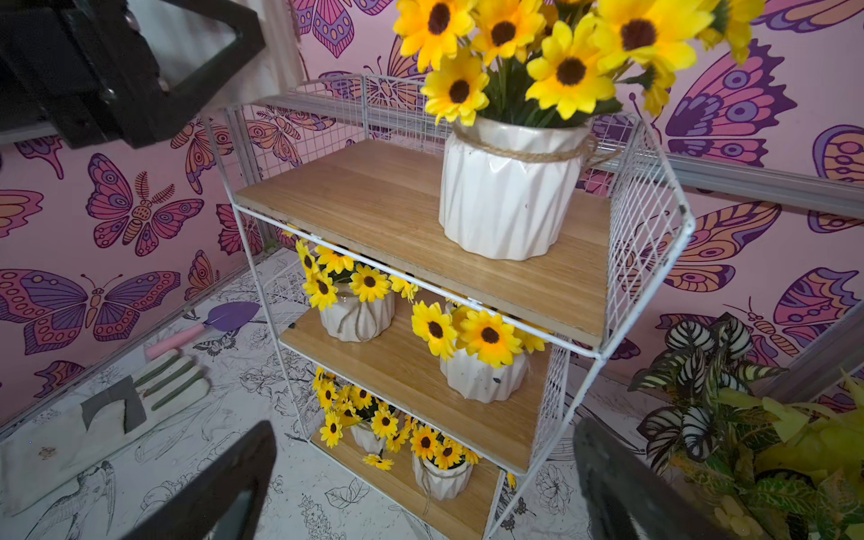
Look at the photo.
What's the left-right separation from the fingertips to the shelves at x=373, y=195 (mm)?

left: 47

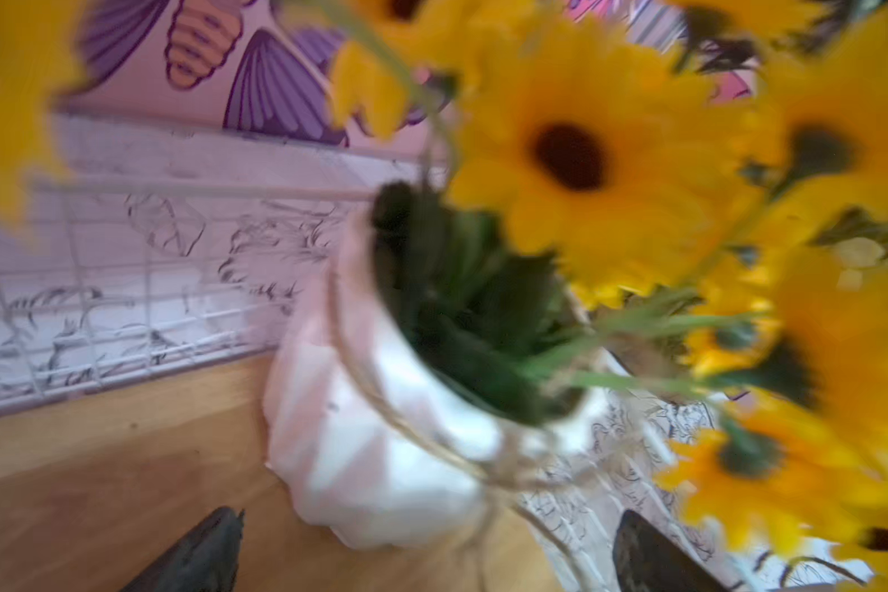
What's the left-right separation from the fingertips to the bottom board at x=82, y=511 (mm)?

left: 94

